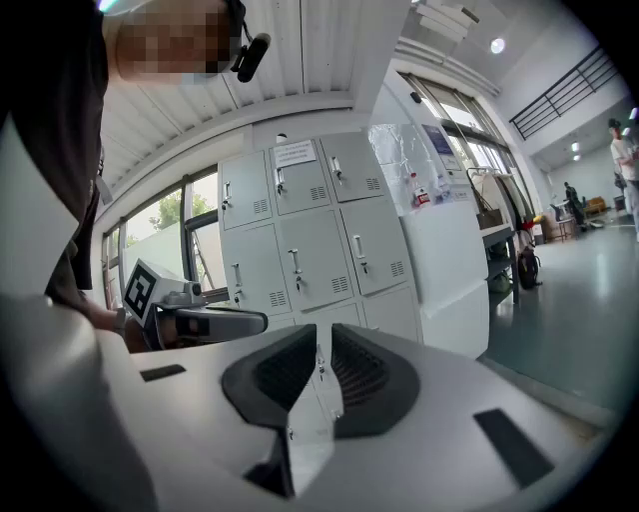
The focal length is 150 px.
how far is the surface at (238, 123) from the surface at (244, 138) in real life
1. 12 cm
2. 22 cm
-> 2. 22 cm
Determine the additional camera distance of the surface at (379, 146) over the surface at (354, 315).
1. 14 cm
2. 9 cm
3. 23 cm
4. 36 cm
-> 1. 14 cm
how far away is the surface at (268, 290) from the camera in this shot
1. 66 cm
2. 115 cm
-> 1. 66 cm
